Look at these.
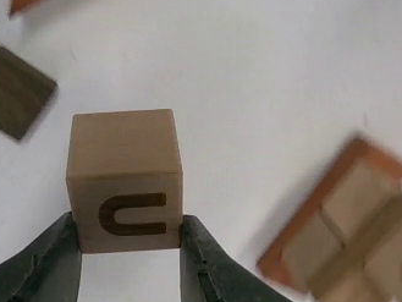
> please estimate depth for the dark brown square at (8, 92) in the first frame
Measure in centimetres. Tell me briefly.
19.7 centimeters, roughly.
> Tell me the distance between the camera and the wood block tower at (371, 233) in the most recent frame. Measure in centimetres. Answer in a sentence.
That's 20.4 centimeters.
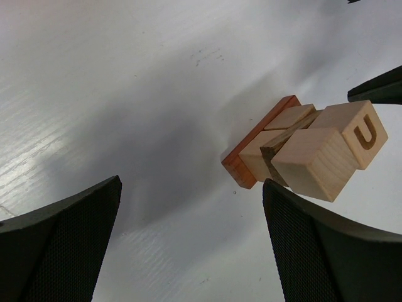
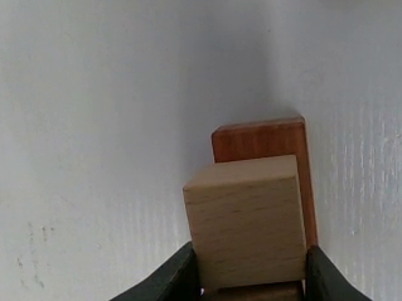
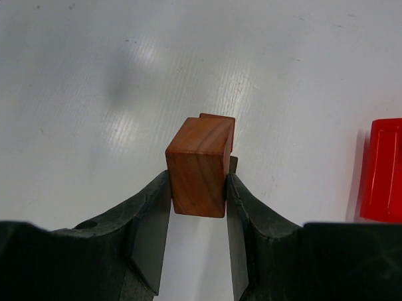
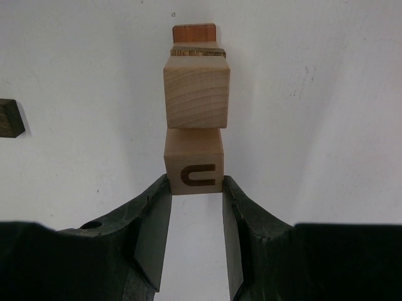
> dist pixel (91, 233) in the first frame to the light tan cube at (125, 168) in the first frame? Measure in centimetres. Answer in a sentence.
They're about 2.4 centimeters apart.
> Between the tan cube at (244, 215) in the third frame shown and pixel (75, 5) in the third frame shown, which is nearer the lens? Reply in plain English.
The tan cube at (244, 215) in the third frame shown, I think.
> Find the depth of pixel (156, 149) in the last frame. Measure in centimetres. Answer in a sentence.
It's roughly 23.1 centimeters from the lens.
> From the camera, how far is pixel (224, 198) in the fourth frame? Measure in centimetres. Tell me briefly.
Maybe 13.8 centimeters.
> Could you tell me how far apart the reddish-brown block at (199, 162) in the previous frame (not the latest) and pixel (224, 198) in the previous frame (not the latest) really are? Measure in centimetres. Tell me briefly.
Straight line: 2.5 centimeters.
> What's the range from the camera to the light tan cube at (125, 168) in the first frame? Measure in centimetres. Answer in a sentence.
Its depth is about 12.8 centimeters.
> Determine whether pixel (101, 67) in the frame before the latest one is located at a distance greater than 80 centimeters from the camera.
No.
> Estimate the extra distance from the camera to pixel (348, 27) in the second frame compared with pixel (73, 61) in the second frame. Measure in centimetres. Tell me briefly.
Roughly 9.9 centimeters.
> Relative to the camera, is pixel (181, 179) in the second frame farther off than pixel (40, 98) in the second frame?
Yes.
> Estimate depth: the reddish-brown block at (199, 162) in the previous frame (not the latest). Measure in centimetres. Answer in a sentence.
It's 12.8 centimeters away.
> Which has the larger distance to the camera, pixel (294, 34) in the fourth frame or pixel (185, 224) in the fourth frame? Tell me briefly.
Pixel (294, 34) in the fourth frame, I'd say.
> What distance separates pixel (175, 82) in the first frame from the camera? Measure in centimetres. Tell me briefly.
Around 22.3 centimeters.
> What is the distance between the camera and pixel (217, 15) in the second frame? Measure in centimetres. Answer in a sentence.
The depth is 19.9 centimeters.
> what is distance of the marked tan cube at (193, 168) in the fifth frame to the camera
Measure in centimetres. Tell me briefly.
About 13.3 centimeters from the camera.
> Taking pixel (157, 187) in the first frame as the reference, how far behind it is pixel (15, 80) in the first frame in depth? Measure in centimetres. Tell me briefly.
Approximately 6.5 centimeters.
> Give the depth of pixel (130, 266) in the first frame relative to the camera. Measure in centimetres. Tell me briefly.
About 25.8 centimeters from the camera.
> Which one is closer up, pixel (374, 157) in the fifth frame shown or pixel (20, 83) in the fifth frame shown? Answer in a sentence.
It looks like pixel (20, 83) in the fifth frame shown is nearer.
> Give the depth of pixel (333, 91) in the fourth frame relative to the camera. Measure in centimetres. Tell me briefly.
Approximately 33.9 centimeters.
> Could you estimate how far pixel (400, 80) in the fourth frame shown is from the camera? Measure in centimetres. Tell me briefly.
Depth: 35.0 centimeters.
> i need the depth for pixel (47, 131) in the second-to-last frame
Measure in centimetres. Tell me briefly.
About 30.3 centimeters.
